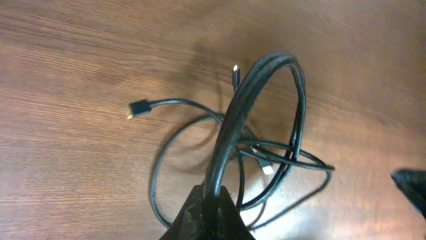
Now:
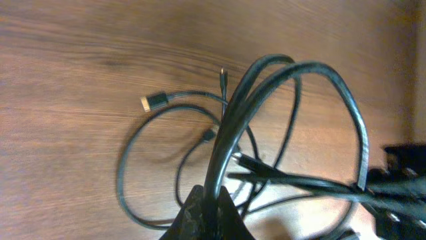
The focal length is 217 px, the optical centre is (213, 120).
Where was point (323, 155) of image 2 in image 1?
[357, 177]
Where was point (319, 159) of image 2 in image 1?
[353, 182]
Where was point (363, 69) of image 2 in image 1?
[408, 89]
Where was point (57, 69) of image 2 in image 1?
[109, 74]
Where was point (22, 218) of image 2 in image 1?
[67, 208]
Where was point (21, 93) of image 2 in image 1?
[77, 94]
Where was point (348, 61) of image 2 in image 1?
[390, 80]
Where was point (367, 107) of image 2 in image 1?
[410, 131]
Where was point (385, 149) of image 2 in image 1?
moved
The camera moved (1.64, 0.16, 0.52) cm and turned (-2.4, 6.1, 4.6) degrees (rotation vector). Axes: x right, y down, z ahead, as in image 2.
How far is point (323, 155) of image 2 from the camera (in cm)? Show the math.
Match in image 1: (357, 177)
Lens distortion: small
Without the rotation = (357, 177) rotated by (2.4, -6.1, -4.6) degrees = (328, 154)
Disparity in x = 328 − 323 = 5 px, too small to triangulate
Estimated depth ≈ 48.2 cm
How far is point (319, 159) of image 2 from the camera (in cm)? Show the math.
Match in image 1: (353, 182)
Lens distortion: small
Without the rotation = (353, 182) rotated by (2.4, -6.1, -4.6) degrees = (325, 159)
Disparity in x = 325 − 319 = 6 px, too small to triangulate
Estimated depth ≈ 47.7 cm
